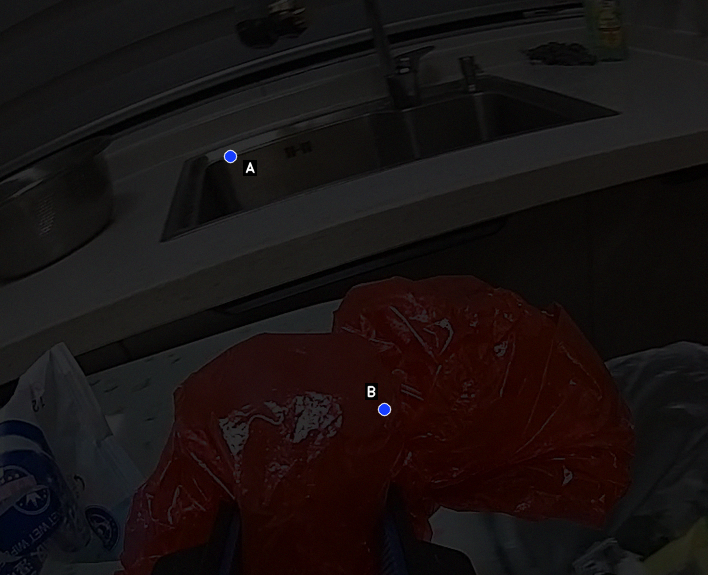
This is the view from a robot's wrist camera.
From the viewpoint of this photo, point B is twelve centimetres away.
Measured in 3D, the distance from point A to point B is ninety centimetres.
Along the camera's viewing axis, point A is ninety-five centimetres out.
